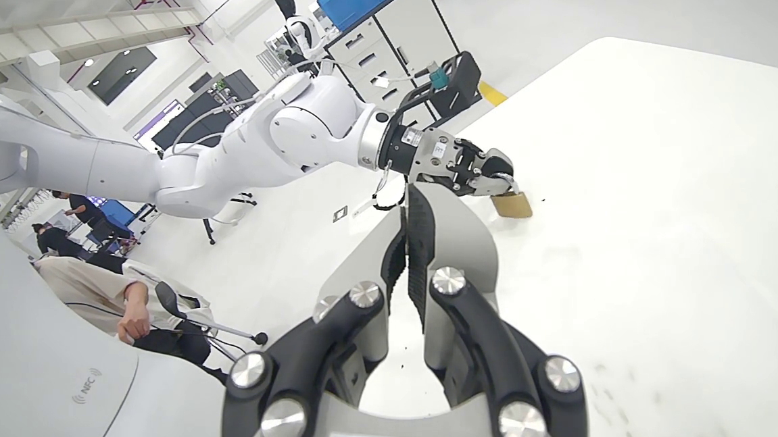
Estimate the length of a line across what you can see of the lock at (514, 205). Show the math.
Real span ≈ 3.9 cm
Edge pixels: (496, 210), (529, 202)
Span in pixels = √((529 − 496)² + (210 − 202)²) = 34 px
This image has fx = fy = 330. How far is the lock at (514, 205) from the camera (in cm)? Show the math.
Depth = focal length × real span ÷ span in pixels = 330 × 3.9 ÷ 34 = 37.9 cm
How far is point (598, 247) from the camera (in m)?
0.314
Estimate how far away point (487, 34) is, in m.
3.393
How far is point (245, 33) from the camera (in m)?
5.596
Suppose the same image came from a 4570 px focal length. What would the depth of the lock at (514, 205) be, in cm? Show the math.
Depth = focal length × real span ÷ span in pixels = 4570 × 3.9 ÷ 34 = 524.2 cm
